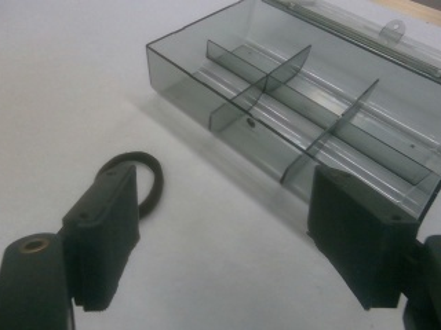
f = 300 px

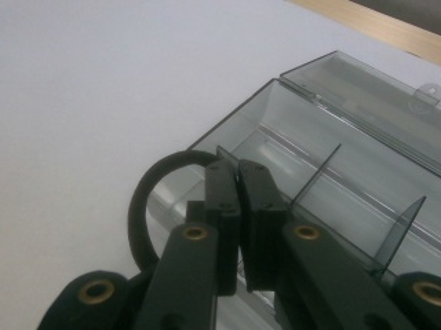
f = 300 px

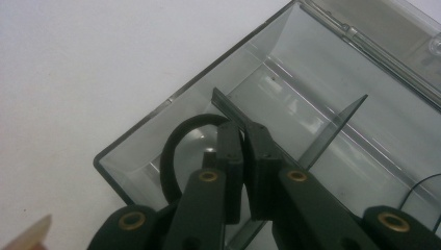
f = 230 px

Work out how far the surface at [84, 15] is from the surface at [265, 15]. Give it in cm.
About 13 centimetres

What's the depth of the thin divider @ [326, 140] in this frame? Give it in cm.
About 12 centimetres

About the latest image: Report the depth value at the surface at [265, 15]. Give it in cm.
About 17 centimetres

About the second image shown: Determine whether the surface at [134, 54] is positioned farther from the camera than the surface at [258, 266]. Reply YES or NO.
YES

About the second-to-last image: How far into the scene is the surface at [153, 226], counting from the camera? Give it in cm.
About 19 centimetres

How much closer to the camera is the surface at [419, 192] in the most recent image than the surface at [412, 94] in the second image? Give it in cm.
15 centimetres

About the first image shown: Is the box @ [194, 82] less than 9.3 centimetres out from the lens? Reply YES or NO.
NO

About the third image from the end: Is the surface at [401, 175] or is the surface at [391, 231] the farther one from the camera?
The surface at [401, 175]

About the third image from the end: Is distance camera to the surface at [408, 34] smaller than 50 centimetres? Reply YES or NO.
YES

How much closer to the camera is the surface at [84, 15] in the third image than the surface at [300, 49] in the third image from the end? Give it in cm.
11 centimetres

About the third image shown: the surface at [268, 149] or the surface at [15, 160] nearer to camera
The surface at [268, 149]

